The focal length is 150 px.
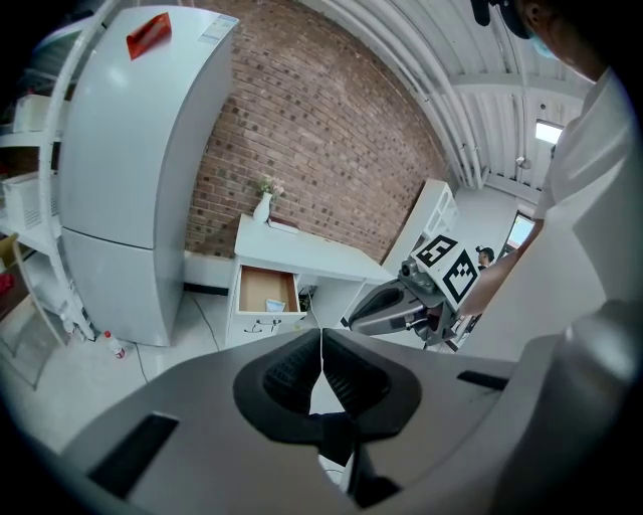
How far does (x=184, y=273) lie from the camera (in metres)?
1.033

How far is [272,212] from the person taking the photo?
120.3 cm

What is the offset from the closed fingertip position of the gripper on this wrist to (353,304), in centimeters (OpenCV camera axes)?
(31.7, 48.9, 154.2)

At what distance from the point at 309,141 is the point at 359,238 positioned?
116.9cm

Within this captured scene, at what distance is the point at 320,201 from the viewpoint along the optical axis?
4.423ft

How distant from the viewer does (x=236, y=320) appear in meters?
0.598

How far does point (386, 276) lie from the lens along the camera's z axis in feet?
4.409

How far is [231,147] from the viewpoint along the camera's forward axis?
0.830 metres

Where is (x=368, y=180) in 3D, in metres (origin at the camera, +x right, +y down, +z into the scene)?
(0.457, -0.789, 1.454)

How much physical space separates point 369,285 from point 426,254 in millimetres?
1370

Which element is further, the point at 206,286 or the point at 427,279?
the point at 206,286

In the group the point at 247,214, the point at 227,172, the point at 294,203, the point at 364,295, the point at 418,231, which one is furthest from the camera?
the point at 418,231

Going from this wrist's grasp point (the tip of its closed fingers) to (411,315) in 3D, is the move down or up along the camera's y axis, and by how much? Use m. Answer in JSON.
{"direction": "down", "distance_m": 0.027}

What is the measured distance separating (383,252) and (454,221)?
163.0 cm

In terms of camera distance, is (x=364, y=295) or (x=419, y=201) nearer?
(x=364, y=295)

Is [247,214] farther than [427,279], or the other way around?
[247,214]

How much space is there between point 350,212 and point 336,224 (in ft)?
0.660

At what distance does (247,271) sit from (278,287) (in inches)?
8.21

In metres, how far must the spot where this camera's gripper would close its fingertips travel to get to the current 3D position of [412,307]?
0.130

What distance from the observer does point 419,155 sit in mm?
1583

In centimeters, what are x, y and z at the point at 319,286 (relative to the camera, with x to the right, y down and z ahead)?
(-4.7, 32.9, 164.6)

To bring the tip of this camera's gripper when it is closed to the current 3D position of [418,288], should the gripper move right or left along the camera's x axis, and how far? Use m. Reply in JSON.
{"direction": "right", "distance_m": 0.127}

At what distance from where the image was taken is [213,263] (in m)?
1.140

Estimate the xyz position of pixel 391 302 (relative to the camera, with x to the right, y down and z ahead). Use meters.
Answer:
(0.112, 0.077, 0.236)

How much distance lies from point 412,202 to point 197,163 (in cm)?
240.4

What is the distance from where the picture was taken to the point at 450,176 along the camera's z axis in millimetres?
2115

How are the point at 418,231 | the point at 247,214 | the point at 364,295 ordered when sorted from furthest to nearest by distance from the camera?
1. the point at 418,231
2. the point at 364,295
3. the point at 247,214
